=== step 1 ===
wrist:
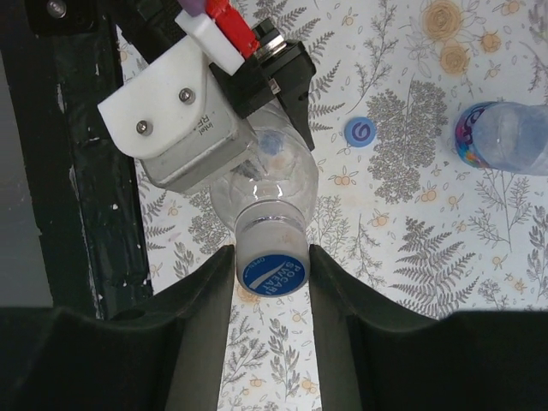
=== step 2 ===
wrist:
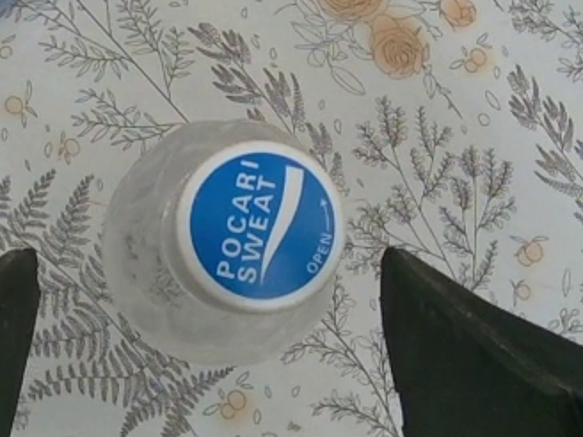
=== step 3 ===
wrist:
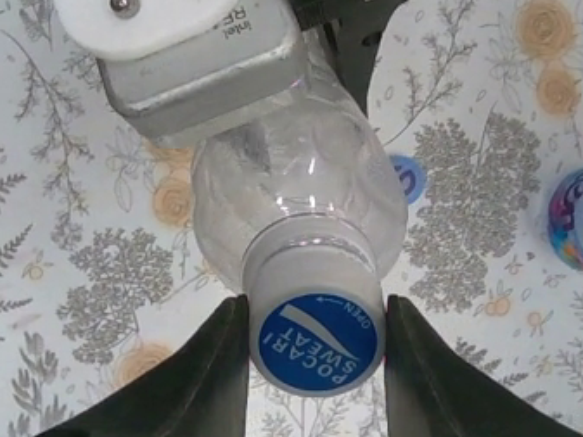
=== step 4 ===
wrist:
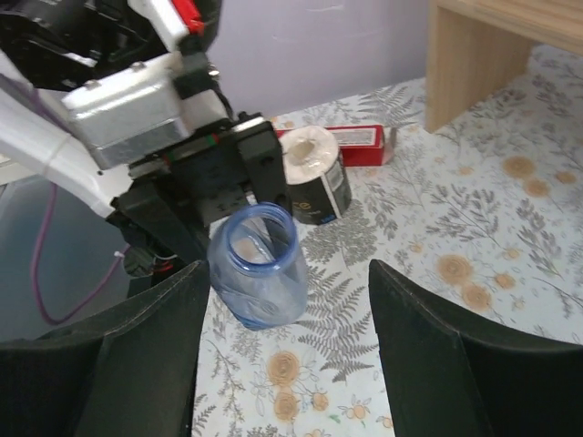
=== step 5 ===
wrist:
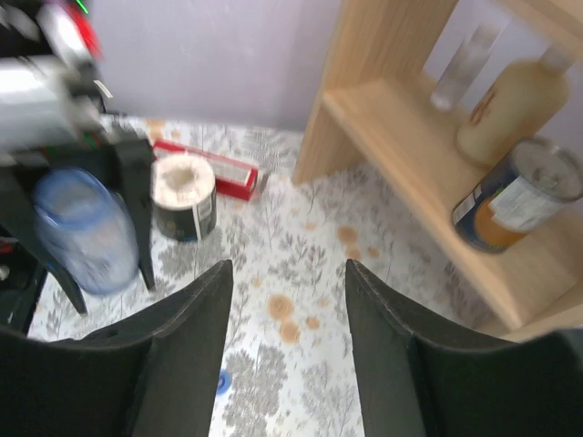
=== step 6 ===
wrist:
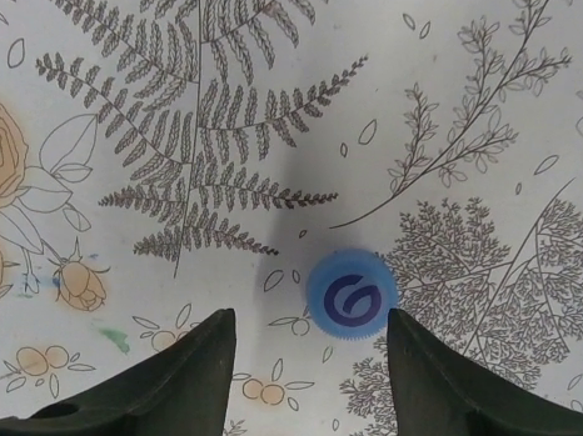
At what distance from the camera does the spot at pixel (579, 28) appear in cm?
approximately 14.5 centimetres
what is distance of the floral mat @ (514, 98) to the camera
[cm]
approximately 15.2 centimetres
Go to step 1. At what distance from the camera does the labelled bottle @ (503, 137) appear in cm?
approximately 26.3 centimetres
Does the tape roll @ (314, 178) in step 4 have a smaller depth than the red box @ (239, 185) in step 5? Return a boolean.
true
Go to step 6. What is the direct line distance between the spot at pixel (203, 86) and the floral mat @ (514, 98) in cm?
approximately 9.6 centimetres
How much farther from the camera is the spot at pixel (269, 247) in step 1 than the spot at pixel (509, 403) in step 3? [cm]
4.1 centimetres
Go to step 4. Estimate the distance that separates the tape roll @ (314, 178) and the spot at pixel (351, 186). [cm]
approximately 12.1 centimetres
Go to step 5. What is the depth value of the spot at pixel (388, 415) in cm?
approximately 8.2 centimetres
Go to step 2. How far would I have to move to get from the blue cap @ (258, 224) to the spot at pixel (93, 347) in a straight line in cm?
approximately 22.2 centimetres
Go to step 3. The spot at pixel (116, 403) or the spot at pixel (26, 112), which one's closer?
the spot at pixel (116, 403)
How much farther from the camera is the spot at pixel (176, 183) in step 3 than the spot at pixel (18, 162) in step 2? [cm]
9.4 centimetres
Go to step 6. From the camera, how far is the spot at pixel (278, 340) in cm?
approximately 17.9 centimetres
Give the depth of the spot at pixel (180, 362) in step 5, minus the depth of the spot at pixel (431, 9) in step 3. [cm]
-33.7 centimetres
